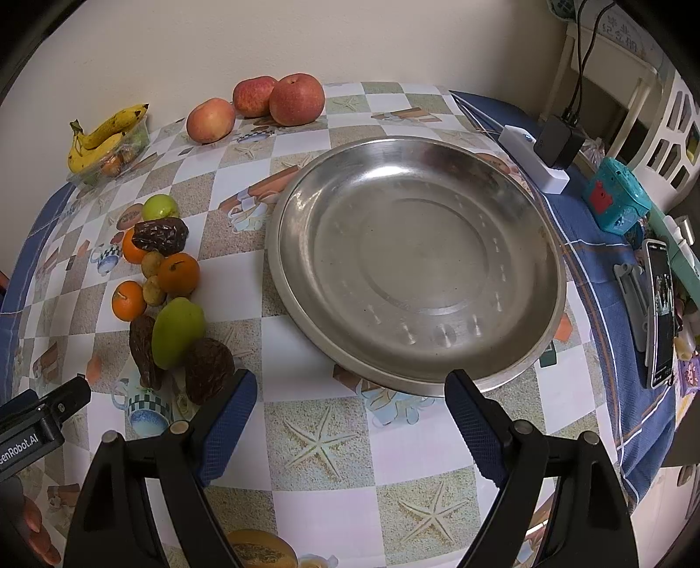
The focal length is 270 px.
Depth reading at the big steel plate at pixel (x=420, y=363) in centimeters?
Close to 17 cm.
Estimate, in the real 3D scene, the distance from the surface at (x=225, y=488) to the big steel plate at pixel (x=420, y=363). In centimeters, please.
I'd say 16 cm.
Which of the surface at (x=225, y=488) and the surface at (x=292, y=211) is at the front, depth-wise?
It's the surface at (x=225, y=488).
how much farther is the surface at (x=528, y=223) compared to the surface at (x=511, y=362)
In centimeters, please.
That's about 5 cm.
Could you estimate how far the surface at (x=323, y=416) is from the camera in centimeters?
Somewhere near 16 cm.
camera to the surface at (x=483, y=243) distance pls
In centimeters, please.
It's 21 cm away.
